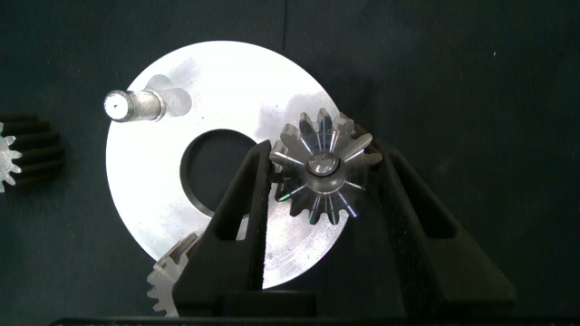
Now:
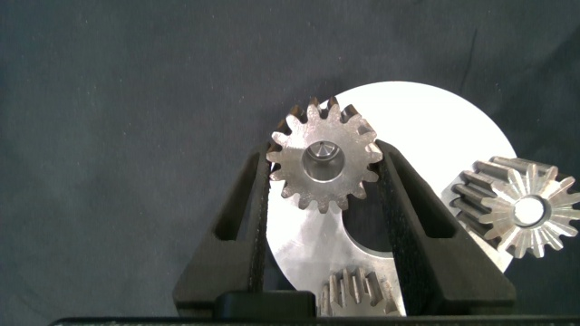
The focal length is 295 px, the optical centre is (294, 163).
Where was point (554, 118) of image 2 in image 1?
[376, 68]
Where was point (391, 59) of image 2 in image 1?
[210, 20]
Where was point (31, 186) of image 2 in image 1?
out of view
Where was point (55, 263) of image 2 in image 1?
out of view
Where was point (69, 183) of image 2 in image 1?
out of view
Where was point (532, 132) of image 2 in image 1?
[357, 84]
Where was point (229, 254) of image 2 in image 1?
on the gripper
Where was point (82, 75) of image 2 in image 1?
out of view
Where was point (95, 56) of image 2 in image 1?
out of view
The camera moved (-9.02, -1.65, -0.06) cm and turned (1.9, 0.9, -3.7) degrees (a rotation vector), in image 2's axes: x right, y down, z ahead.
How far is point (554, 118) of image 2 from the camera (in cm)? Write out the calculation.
In image 1: (376, 68)
Lens distortion: small
Corrected for the turn = (376, 68) rotated by (-1.9, -0.9, 3.7) degrees = (376, 84)
Shift in x = 376 − 554 = -178 px
Pixels from centre = 376 − 294 = 82 px
Depth = (focal length × move right − pixels from centre × move ahead) / shift = (295 × (-9.02) − 82 × (-0.06)) / (-178) = (-2660.9 − (-4.92)) / (-178) = -2655.98 / (-178) = 14.9 cm
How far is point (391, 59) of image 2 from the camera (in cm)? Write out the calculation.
In image 1: (210, 20)
Lens distortion: small
Corrected for the turn = (210, 20) rotated by (-1.9, -0.9, 3.7) degrees = (215, 26)
Shift in x = 215 − 391 = -176 px
Pixels from centre = 215 − 294 = -79 px
Depth = (focal length × move right − pixels from centre × move ahead) / shift = (295 × (-9.02) − (-79) × (-0.06)) / (-176) = (-2660.9 − 4.74) / (-176) = -2665.64 / (-176) = 15.1 cm
